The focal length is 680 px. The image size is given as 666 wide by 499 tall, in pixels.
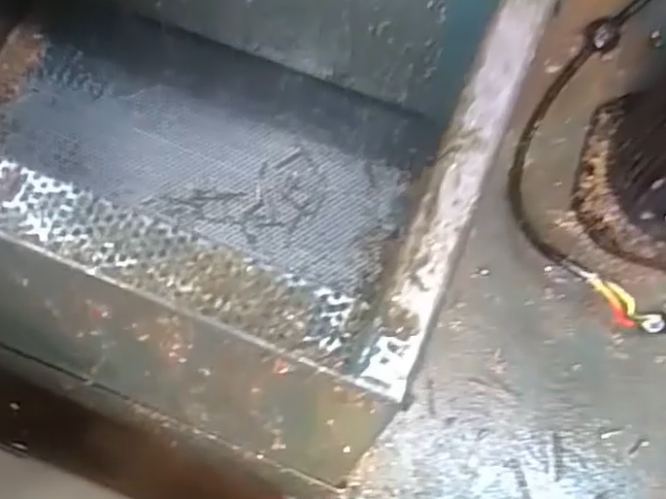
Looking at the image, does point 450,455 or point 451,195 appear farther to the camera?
point 450,455

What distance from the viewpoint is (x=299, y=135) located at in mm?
492

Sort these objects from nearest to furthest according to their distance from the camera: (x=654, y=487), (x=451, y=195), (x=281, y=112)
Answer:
(x=451, y=195) → (x=654, y=487) → (x=281, y=112)

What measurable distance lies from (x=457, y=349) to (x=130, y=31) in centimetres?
32.8

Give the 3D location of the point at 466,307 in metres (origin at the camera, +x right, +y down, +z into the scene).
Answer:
(0.084, 0.037, 0.425)

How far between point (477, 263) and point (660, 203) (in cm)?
11.0

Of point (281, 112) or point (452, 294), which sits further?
point (281, 112)

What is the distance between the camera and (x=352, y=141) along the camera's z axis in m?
0.488

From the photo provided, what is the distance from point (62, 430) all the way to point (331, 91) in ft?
1.217

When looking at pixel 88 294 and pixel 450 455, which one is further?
pixel 450 455

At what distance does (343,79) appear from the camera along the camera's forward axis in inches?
18.01

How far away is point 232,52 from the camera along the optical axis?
1.676 feet

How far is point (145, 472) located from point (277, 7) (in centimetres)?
40.3

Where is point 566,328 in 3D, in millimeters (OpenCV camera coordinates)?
(145, 50, 421)

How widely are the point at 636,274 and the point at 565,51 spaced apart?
16.9 cm

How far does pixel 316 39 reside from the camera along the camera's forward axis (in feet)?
1.401

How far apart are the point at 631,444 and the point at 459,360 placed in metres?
0.110

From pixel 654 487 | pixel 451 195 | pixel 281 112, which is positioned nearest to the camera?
pixel 451 195

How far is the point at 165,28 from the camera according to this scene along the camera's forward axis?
51.3 centimetres

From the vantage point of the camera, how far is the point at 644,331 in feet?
1.379

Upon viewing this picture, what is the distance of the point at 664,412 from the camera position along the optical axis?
1.315ft

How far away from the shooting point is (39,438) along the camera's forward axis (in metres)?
0.584

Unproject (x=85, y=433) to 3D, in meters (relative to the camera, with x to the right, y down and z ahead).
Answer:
(-0.219, 0.164, 0.585)
